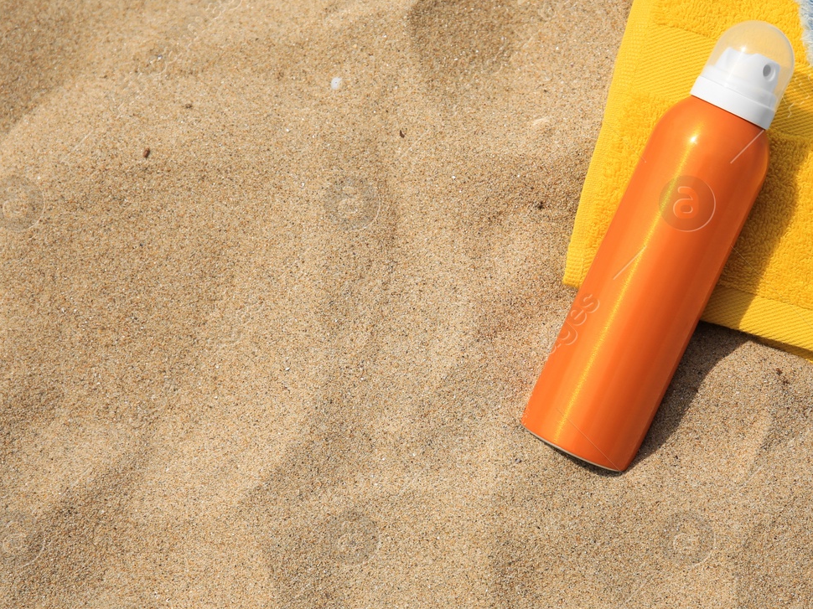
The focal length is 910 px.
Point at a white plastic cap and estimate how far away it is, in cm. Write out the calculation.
Pixel: (748, 72)
Endpoints: (727, 110), (774, 27)
Apparent size = √((774 - 727)² + (110 - 27)²) = 95 px
True size ≈ 3.7 cm
Distance = focal length · true size / apparent size = 910 · 3.7 / 95 = 35.4 cm
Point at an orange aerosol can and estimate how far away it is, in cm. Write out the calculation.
Pixel: (664, 255)
Endpoints: (571, 451), (768, 25)
Apparent size = √((768 - 571)² + (451 - 25)²) = 469 px
True size ≈ 18.8 cm
Distance = focal length · true size / apparent size = 910 · 18.8 / 469 = 36.5 cm
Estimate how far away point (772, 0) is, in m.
0.387
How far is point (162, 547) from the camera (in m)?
0.388
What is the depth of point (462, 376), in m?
0.396
